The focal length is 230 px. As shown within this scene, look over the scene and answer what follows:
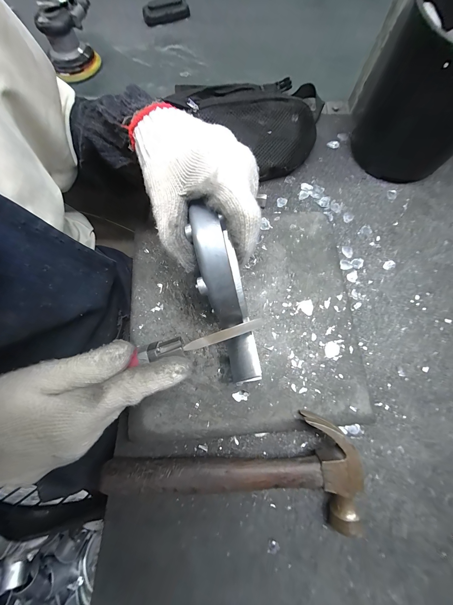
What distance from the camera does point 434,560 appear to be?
0.262m

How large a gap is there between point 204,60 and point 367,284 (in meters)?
0.635

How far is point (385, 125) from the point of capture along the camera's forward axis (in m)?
0.377

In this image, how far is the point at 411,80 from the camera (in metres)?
0.313

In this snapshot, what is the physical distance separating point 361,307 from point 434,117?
0.270 m

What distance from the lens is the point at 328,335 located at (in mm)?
306

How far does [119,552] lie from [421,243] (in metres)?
0.603

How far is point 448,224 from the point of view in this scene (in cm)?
38.7

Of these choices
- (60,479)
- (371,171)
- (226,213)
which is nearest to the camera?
(226,213)

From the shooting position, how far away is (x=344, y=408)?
280 millimetres

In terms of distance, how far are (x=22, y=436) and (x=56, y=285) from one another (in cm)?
13.0

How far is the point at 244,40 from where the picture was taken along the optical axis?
667 mm

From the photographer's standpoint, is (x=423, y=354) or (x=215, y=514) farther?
(x=423, y=354)

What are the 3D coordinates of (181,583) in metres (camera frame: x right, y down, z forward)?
(-0.051, 0.314, 0.259)

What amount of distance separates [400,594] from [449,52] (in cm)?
59.7

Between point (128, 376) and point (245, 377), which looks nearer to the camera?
point (128, 376)

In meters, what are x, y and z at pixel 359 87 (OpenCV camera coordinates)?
(0.256, -0.412, 0.445)

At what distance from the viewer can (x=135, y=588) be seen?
259mm

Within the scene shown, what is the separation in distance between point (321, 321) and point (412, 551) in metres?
0.278

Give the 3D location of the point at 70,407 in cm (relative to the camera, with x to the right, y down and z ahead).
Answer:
(-10.9, 7.3, 16.2)

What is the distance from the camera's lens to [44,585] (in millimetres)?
629

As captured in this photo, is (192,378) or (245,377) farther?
(192,378)

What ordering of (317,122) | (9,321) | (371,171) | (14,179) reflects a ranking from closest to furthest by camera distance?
(9,321) < (14,179) < (371,171) < (317,122)
